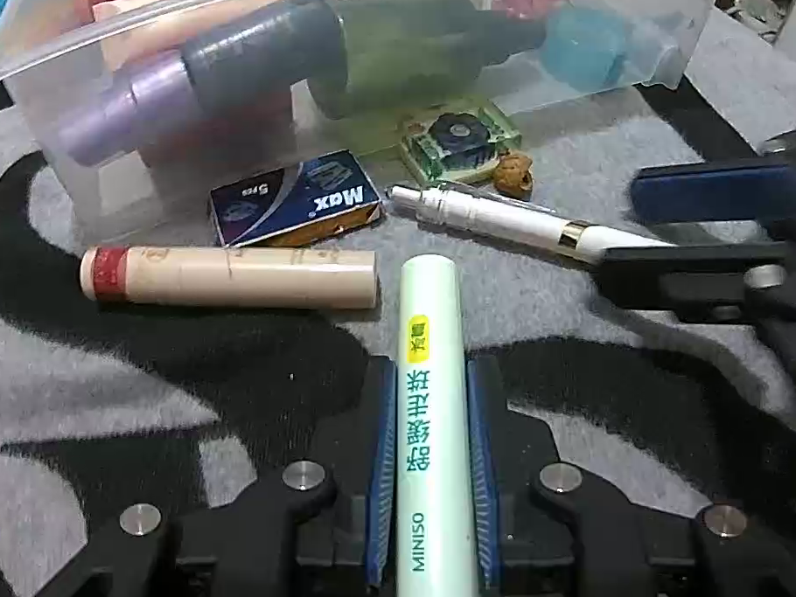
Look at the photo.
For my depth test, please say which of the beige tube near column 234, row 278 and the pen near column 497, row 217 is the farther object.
the pen

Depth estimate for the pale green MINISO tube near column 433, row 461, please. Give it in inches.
3.9 inches

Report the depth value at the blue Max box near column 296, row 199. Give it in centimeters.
15.4 centimeters

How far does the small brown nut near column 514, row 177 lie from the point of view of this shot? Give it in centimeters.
16.7 centimeters

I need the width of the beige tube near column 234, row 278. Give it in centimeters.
1.5 centimeters

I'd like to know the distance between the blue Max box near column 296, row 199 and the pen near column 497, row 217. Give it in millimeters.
59 millimeters

